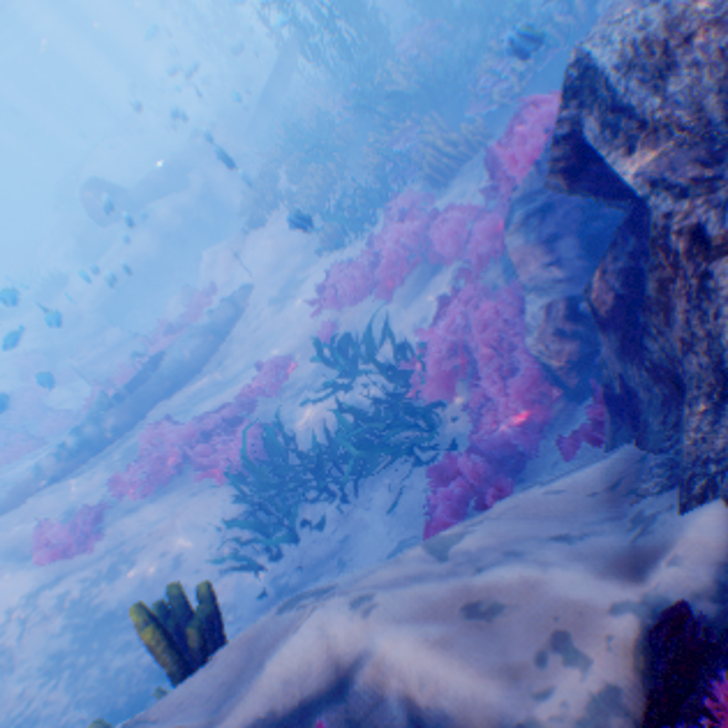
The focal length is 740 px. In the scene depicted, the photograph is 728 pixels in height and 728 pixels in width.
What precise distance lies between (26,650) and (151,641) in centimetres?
807

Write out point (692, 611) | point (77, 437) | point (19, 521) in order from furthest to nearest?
point (77, 437) → point (19, 521) → point (692, 611)

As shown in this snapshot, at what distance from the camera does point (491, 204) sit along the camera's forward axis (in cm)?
1211

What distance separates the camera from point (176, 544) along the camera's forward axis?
11720mm

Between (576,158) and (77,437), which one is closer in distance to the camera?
(576,158)

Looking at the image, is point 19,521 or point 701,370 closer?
point 701,370

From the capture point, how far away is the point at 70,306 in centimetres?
3134

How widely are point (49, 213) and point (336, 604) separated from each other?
77.5 meters

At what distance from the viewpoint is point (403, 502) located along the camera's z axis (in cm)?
944

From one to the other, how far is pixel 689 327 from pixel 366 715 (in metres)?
2.65

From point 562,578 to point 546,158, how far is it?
646 cm

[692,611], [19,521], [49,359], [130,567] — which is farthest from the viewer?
[49,359]

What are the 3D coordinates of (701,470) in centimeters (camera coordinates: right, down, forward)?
(174, 57, 386)

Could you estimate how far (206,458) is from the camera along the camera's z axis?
12.8 m

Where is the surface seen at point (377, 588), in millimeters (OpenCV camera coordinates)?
(68, 1198, 3805)

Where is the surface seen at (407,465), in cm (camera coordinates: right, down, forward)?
(57, 141, 988)

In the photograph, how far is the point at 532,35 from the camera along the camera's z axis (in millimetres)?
10681

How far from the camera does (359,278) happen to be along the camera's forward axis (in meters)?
14.1

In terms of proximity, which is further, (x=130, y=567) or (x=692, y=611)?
(x=130, y=567)

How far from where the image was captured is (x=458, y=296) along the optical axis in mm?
10446

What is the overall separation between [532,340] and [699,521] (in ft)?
14.4

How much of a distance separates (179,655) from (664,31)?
4.70m

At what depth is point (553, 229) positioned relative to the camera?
8503 mm
